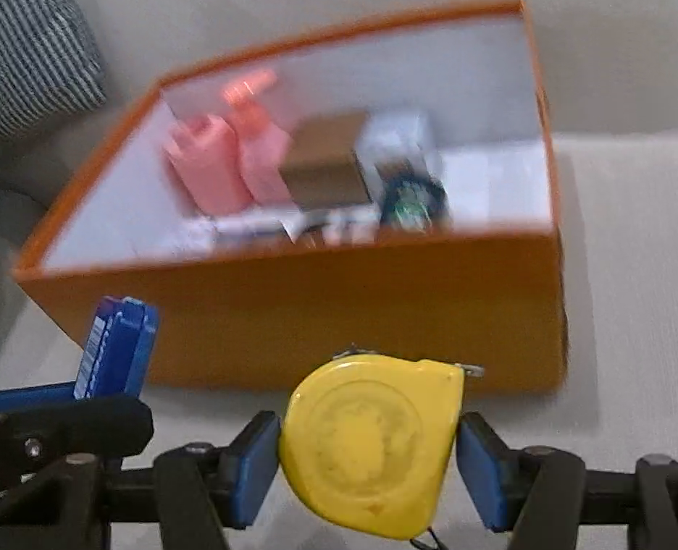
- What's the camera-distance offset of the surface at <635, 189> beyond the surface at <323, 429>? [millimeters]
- 194 millimetres
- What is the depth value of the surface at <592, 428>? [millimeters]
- 238 millimetres
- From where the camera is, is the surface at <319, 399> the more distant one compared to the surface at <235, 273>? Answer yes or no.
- no
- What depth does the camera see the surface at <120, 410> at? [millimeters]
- 127 millimetres
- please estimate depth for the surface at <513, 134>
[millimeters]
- 363 millimetres
